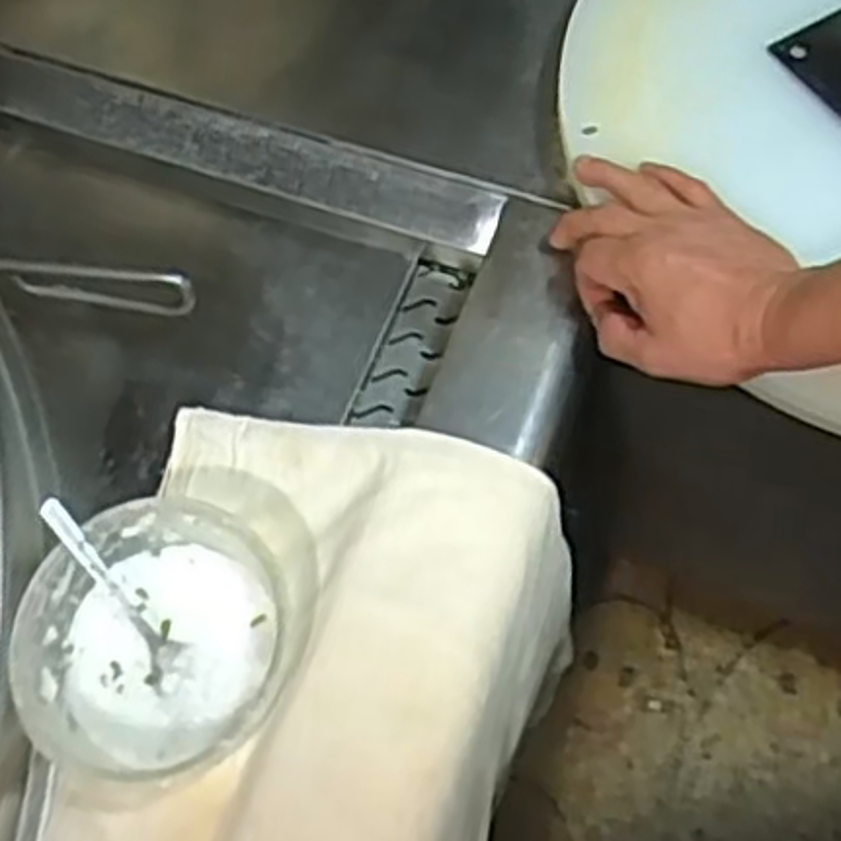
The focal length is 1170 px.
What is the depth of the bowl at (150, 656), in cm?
62.0
